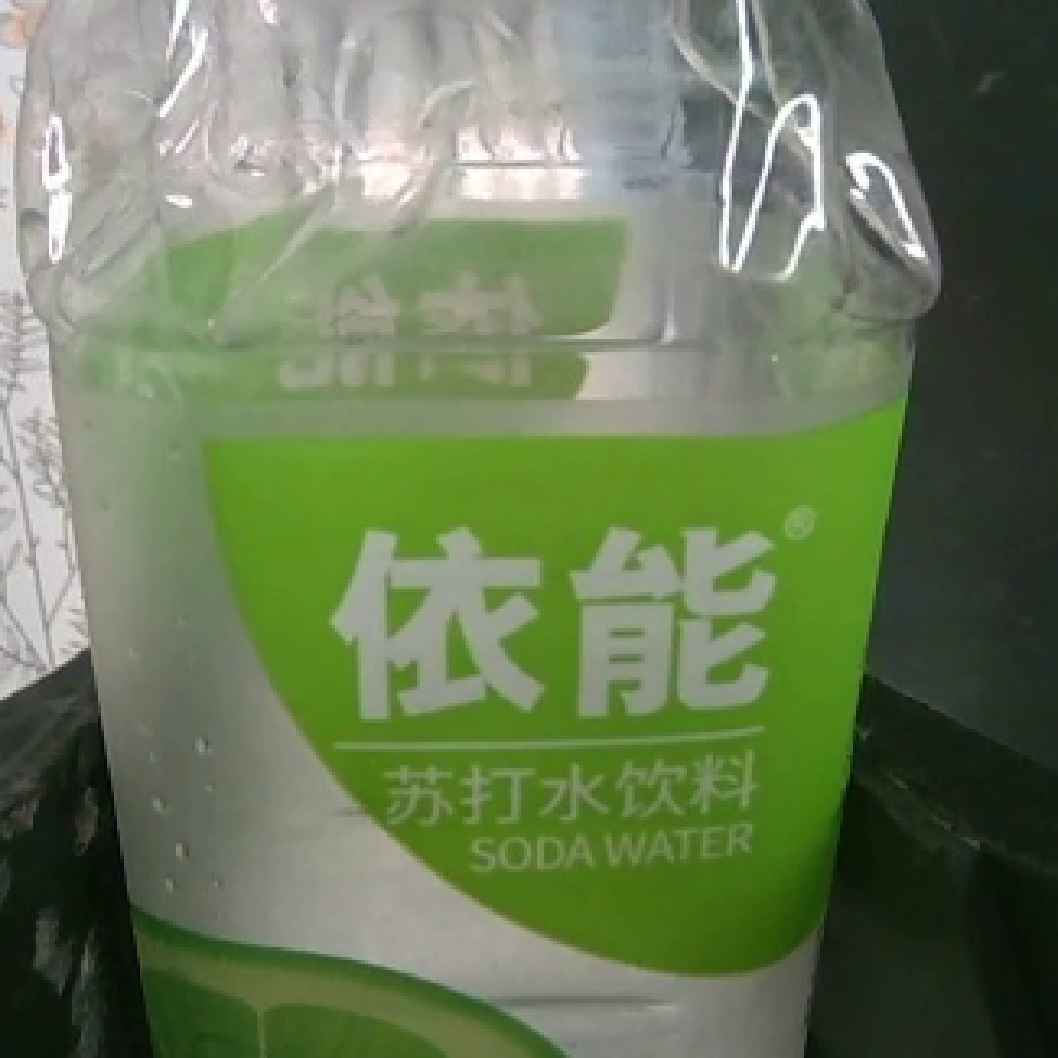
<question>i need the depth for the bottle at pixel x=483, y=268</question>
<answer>About 6.9 centimetres.</answer>
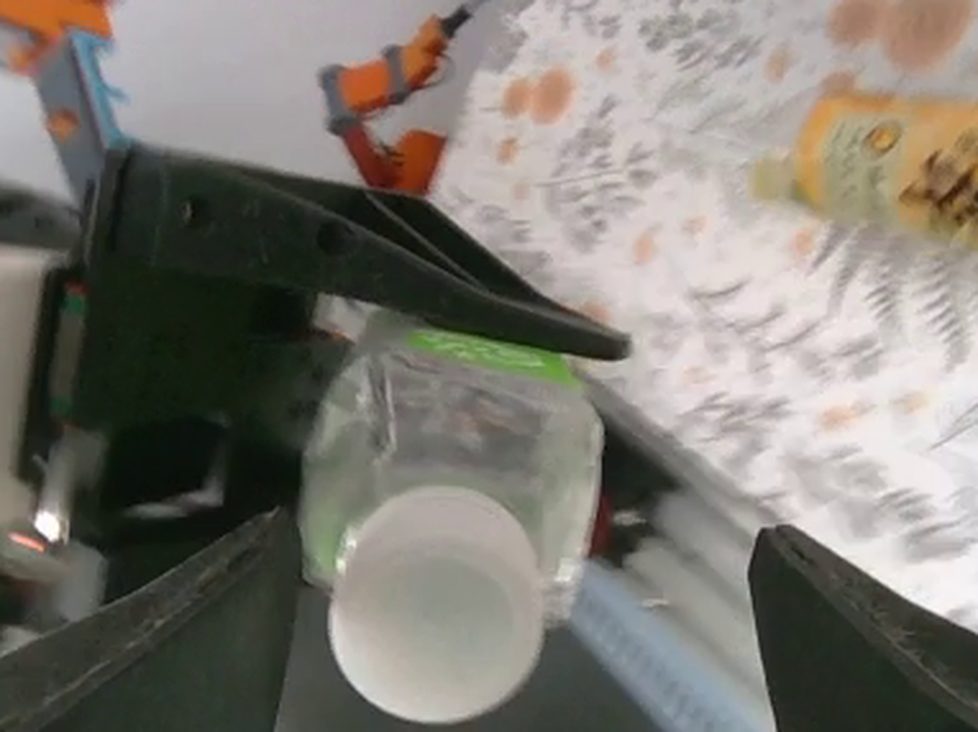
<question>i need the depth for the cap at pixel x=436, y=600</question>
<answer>About 14.8 centimetres.</answer>
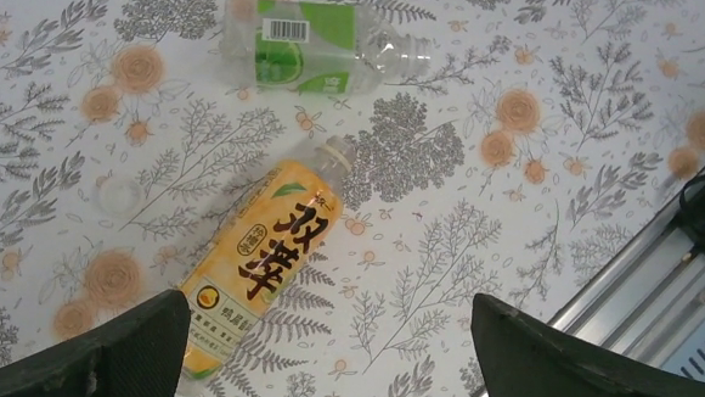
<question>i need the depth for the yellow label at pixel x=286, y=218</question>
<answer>About 32.3 centimetres.</answer>
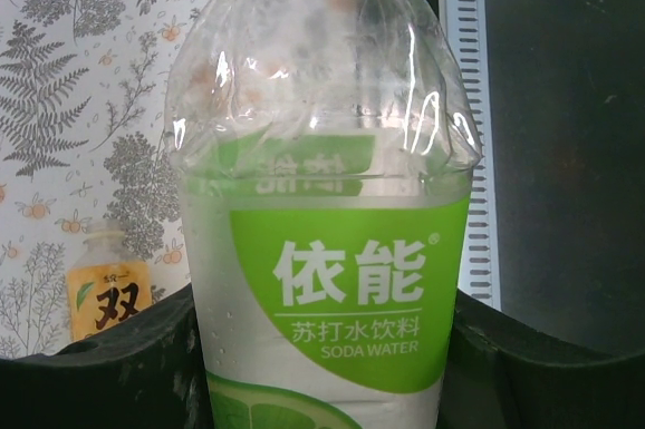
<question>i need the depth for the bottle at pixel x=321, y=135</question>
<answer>About 6.9 centimetres.</answer>
